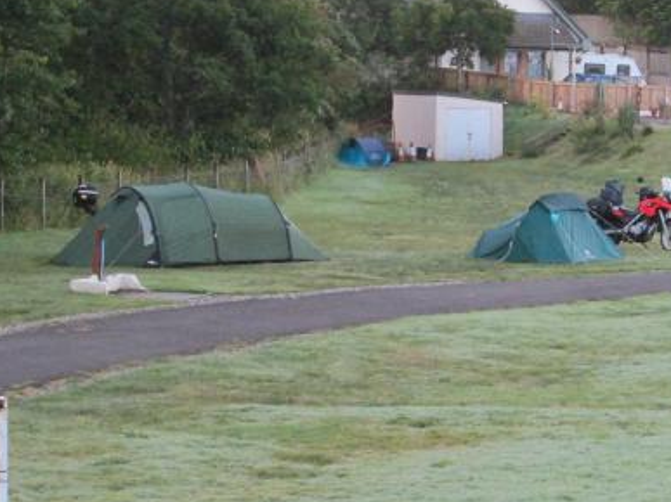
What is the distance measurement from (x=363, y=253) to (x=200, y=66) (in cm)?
1625

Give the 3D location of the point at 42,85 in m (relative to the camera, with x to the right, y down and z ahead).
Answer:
(-6.06, -3.43, 38.07)

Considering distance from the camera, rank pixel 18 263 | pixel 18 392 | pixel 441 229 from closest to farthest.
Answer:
pixel 18 392
pixel 18 263
pixel 441 229

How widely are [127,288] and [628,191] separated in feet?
101

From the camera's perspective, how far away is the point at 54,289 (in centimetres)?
2618

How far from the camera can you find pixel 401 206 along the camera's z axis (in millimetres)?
51210

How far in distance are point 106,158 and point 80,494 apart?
34295 millimetres

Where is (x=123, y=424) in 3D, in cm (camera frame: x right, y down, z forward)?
(-185, 153, 1611)

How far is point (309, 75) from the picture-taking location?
5214 centimetres

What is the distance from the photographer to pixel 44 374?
18.6 metres

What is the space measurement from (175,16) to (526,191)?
45.7 ft

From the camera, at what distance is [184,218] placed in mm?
31599

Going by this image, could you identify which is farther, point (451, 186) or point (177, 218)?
point (451, 186)

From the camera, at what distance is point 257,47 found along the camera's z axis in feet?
168

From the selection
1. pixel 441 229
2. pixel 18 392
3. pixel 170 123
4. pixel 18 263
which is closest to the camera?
pixel 18 392

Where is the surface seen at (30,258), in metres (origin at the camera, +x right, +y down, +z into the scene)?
(-5.31, 0.14, 32.05)

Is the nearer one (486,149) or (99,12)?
(99,12)

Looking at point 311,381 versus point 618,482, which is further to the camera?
point 311,381

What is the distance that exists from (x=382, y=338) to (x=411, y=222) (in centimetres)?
2302

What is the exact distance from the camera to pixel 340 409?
17.5 metres

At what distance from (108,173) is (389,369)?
2386 cm

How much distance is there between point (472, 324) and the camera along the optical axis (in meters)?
23.7

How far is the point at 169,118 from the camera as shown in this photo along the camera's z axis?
170 ft
